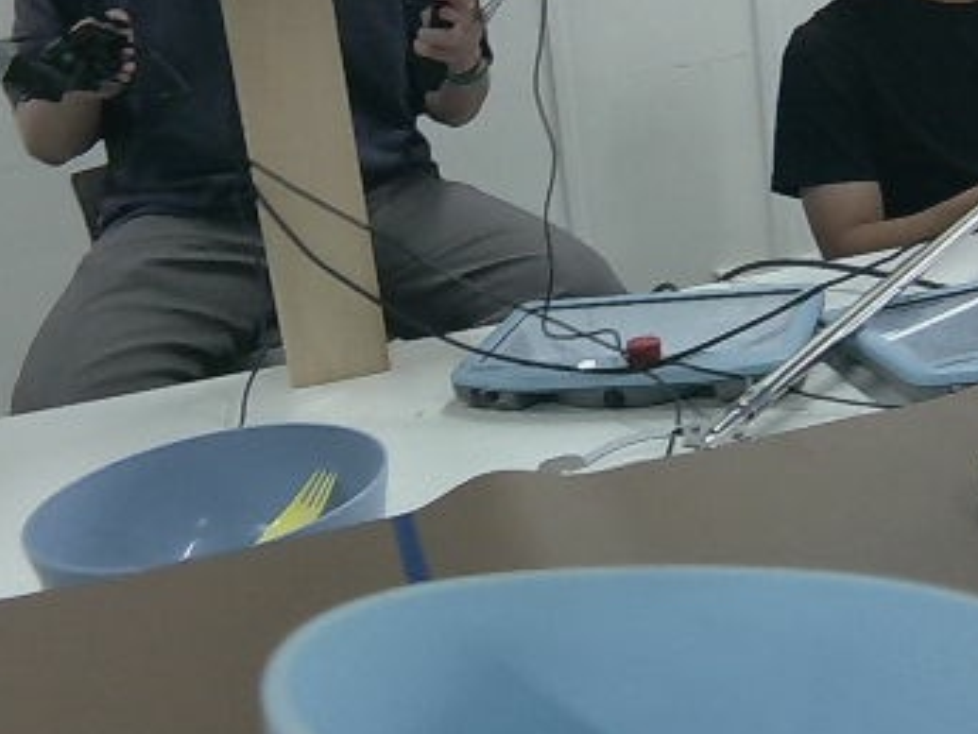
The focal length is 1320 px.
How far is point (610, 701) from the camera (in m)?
0.174
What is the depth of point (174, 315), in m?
1.398
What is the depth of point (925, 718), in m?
0.167
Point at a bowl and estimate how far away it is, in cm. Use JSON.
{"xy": [197, 497], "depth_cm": 78.3}
